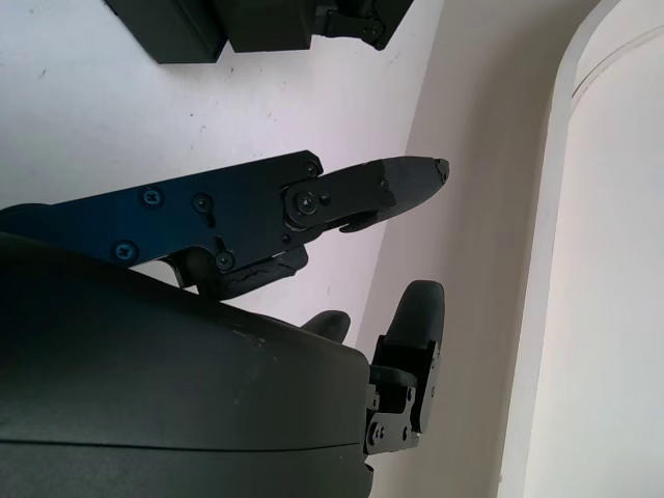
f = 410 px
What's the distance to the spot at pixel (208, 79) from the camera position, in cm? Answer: 26.5 cm from the camera.
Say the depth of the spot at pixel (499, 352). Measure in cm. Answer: 51.6 cm.
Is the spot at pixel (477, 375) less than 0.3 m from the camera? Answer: No
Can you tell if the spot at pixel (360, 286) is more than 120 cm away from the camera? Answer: No
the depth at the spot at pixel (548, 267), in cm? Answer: Looks like 48.5 cm.
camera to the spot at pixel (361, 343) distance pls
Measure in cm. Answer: 55.7 cm.
